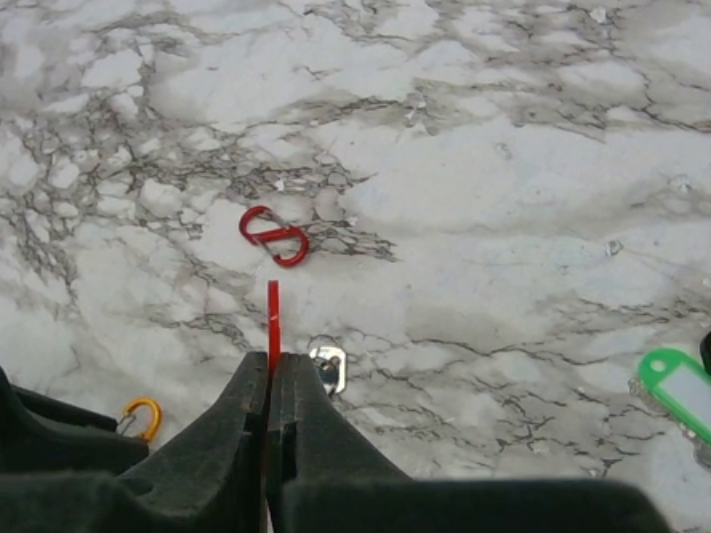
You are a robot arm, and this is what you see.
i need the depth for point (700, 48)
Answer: 34.2 cm.
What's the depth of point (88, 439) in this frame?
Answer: 25.2 cm.
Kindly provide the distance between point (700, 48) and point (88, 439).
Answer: 35.5 cm.
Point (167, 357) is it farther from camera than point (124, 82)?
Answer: No.
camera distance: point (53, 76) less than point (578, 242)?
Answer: No.
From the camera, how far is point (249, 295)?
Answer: 34.5 cm.
